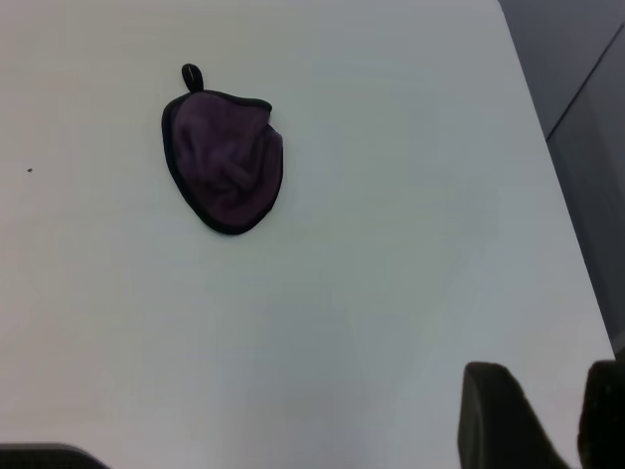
From where this photo was taken, how far away is the point at (454, 404), in millimeters? Number only.
=> 499
Distance of the point at (76, 207) from the lens, in millimeters? Number only.
=> 544
Verify: the point at (439, 271) has smaller depth from the camera than the point at (176, 372). Answer yes or no.
=> no
What's the camera's distance to the point at (125, 268), in millimeters? Number only.
=> 520
camera to the point at (232, 78) distance pls
[millimeters] Number only.
=> 649
distance from the point at (125, 268) to the point at (176, 372), in millimeters? Number only.
=> 103
Estimate the camera's range to the point at (95, 389). [millimeters] Number only.
=> 467
